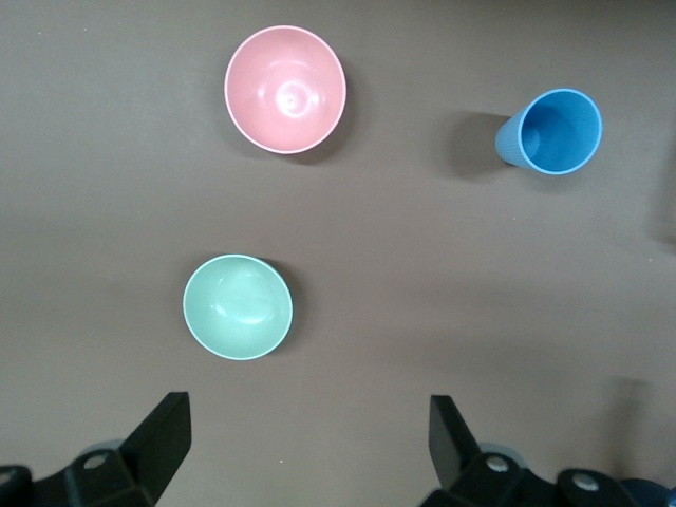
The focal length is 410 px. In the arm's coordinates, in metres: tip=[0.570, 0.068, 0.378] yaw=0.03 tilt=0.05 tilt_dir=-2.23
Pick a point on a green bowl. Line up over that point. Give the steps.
Green bowl: pixel (238, 306)
Where the gripper would land: (339, 255)
Offset right in the picture ≈ -0.137 m
Offset up in the picture ≈ -0.069 m
Picture right, in the arm's axes = (cos(yaw), sin(yaw)) = (cos(0.03), sin(0.03)) = (1.000, 0.030)
Picture up, in the arm's axes = (-sin(yaw), cos(yaw)) = (-0.030, 1.000)
Move = offset right · picture right + offset up · picture up = -0.137 · (1.000, 0.030) + (-0.069) · (-0.030, 1.000) = (-0.135, -0.073) m
Goal = tip + move = (0.570, 0.068) + (-0.135, -0.073) = (0.435, -0.005) m
Distance to move = √((-0.135)² + (-0.073)²) = 0.153 m
Lined up already (within 0.02 m)? 0.153 ≥ 0.02, so no
